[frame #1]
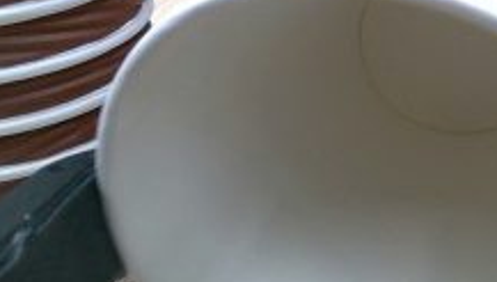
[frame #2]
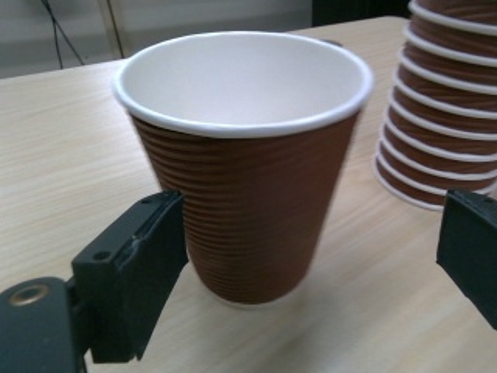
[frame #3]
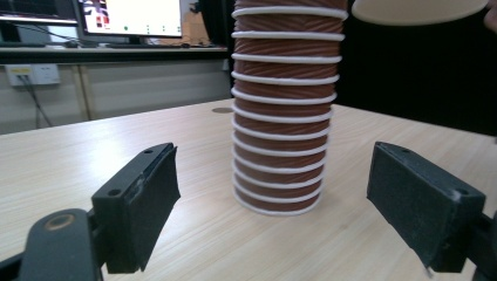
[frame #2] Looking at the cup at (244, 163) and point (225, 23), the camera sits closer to the cup at (244, 163).
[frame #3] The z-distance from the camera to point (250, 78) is 18.6 centimeters.
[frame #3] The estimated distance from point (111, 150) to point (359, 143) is 35.5 centimeters.
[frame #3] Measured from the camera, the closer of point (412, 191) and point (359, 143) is point (412, 191).
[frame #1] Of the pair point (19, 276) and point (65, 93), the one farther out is point (65, 93).
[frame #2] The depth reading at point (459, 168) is 19.4 centimeters.
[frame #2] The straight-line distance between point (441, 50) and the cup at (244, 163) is 13.7 centimeters.
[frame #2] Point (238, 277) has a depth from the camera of 14.8 centimeters.
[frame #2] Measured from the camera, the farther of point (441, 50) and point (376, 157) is point (376, 157).
